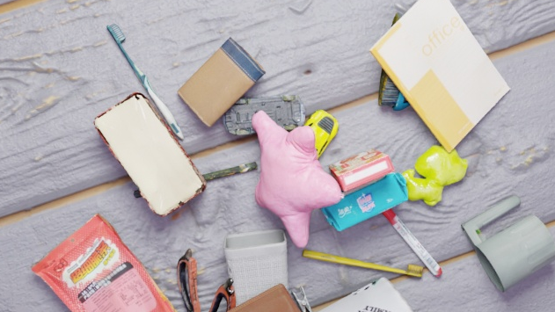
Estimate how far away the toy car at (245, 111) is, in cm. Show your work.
Opposite edges: (223, 120), (304, 109)
True span ≈ 12.1 cm
Span in the image = √((304 − 223)² + (120 − 109)²) = 82 px
Focal length ≈ 810 px
Depth = focal length × true span ÷ span in the image = 810 × 12.1 ÷ 82 = 119.5 cm
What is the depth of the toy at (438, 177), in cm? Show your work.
Opposite edges: (456, 151), (409, 199)
True span ≈ 10.4 cm
Span in the image = √((456 − 409)² + (199 − 151)²) = 67 px
Depth = focal length × true span ÷ span in the image = 810 × 10.4 ÷ 67 = 125.7 cm
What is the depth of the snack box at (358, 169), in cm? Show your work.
Opposite edges: (336, 180), (389, 157)
True span ≈ 8.3 cm
Span in the image = √((389 − 336)² + (180 − 157)²) = 58 px
Depth = focal length × true span ÷ span in the image = 810 × 8.3 ÷ 58 = 115.9 cm
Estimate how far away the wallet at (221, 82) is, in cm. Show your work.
Opposite edges: (248, 53), (192, 110)
True span ≈ 11.5 cm
Span in the image = √((248 − 192)² + (110 − 53)²) = 80 px
Depth = focal length × true span ÷ span in the image = 810 × 11.5 ÷ 80 = 116.4 cm
